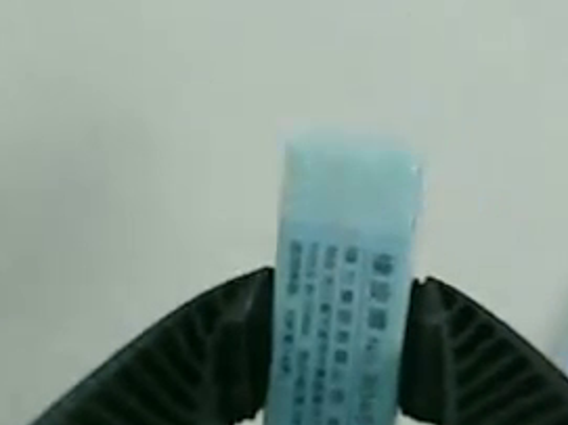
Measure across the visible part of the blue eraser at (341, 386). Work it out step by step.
True size ≈ 1.8 cm
Endpoints: (271, 379), (397, 392)
Apparent size = √((397 - 271)² + (392 - 379)²) = 127 px
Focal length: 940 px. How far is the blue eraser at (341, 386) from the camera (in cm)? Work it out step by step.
Depth = focal length × true size / apparent size = 940 × 1.8 / 127 = 13.3 cm
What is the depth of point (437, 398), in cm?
11.7
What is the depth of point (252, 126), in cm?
24.2
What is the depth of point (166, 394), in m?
0.106
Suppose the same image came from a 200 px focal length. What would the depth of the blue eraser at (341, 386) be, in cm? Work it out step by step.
Depth = focal length × true size / apparent size = 200 × 1.8 / 127 = 2.8 cm
